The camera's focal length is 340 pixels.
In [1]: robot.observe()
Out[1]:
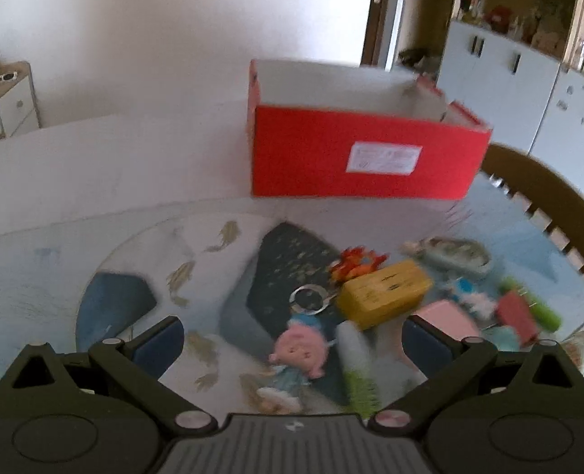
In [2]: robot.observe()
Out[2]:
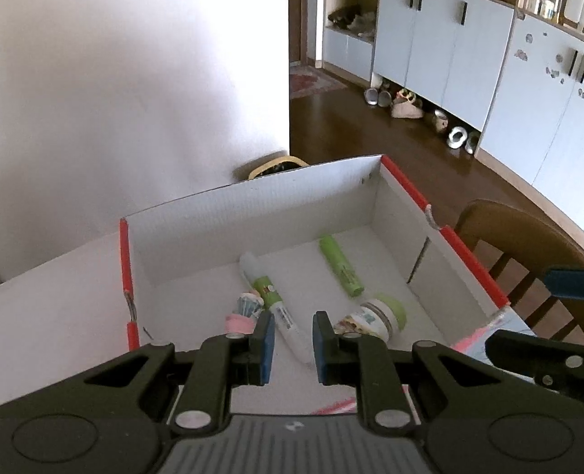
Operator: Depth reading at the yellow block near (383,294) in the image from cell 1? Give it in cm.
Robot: 24.6 cm.
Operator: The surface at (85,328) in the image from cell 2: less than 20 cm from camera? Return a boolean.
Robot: False
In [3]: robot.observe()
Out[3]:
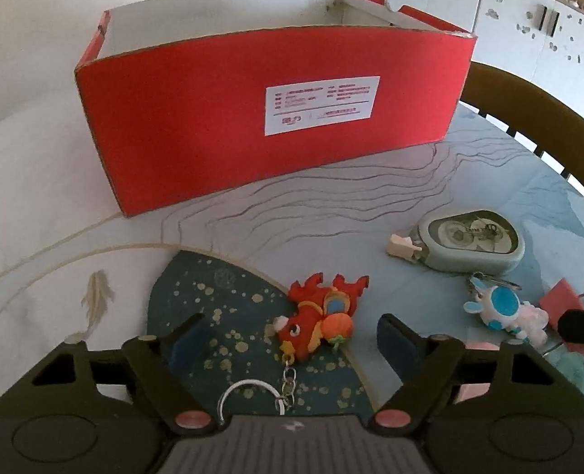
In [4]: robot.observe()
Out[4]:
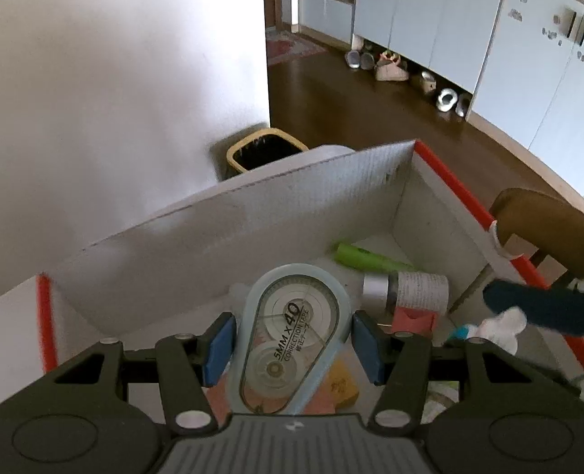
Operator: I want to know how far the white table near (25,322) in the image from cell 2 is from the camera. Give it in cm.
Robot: 32.3 cm.
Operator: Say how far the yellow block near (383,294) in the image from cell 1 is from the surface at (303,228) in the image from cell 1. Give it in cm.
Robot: 12.5 cm.
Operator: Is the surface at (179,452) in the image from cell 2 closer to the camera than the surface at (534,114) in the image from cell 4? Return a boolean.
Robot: True
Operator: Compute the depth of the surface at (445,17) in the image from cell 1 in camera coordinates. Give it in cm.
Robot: 229.7 cm.
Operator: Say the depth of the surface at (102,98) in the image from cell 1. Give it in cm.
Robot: 102.7 cm.
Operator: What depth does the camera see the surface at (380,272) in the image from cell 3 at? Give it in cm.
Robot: 19.0 cm.
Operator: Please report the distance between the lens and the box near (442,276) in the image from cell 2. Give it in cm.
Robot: 30.3 cm.
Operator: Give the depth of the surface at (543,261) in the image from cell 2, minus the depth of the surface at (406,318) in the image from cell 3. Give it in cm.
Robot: 23.1 cm.
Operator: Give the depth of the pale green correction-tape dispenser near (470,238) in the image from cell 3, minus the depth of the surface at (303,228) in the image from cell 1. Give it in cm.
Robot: -15.2 cm.
